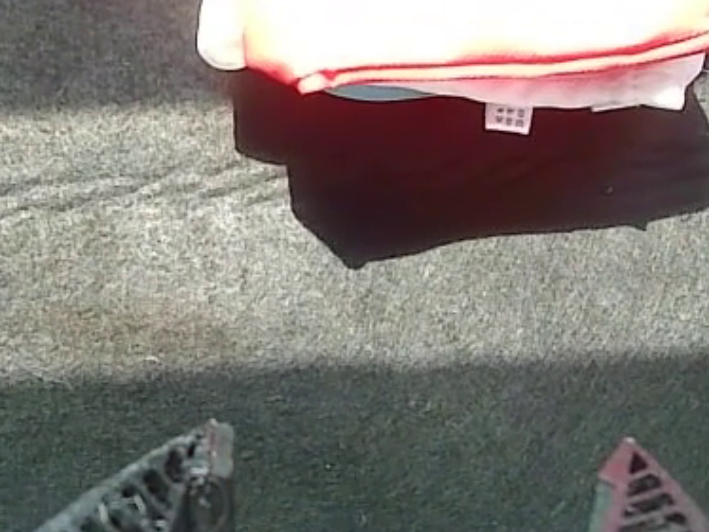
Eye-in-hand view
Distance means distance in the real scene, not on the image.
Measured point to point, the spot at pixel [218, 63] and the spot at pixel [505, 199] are 0.11 meters apart.
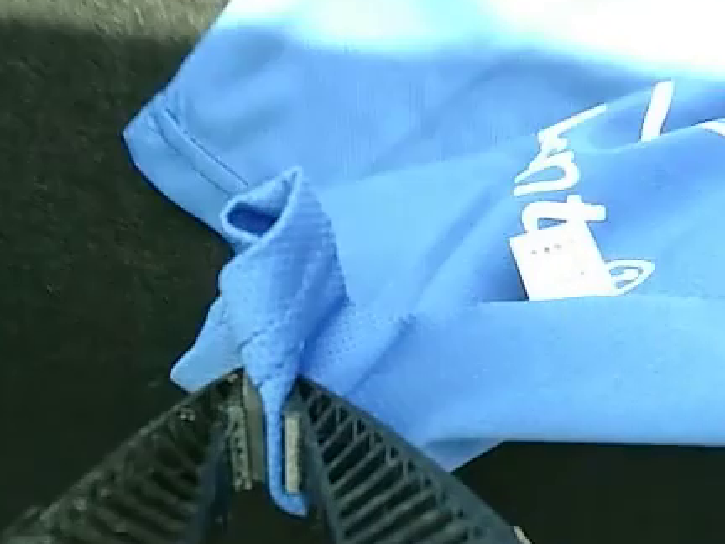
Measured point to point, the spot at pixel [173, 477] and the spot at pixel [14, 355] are 0.17 meters apart.
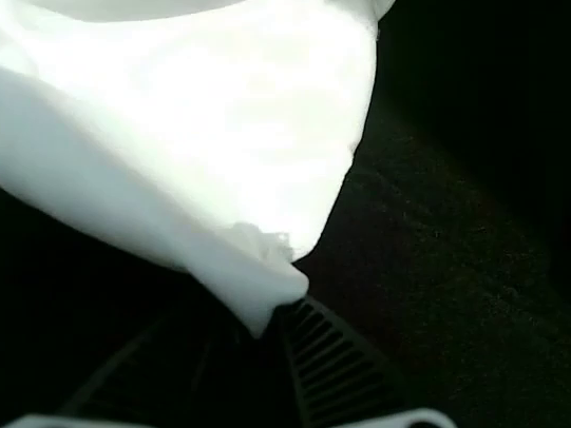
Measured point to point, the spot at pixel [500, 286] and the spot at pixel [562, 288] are 0.03 meters apart.
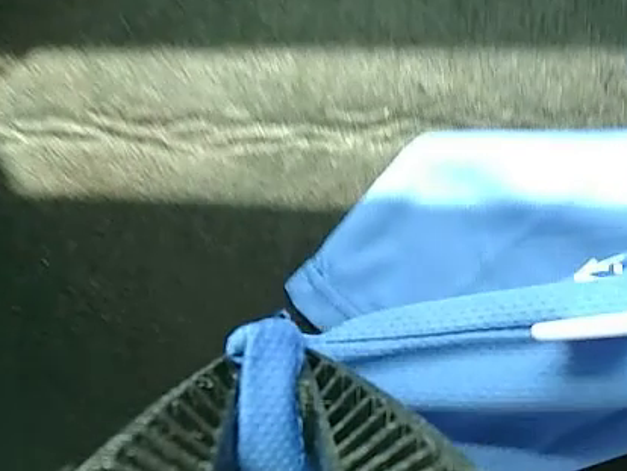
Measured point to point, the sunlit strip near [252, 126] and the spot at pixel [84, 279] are 0.11 meters apart.
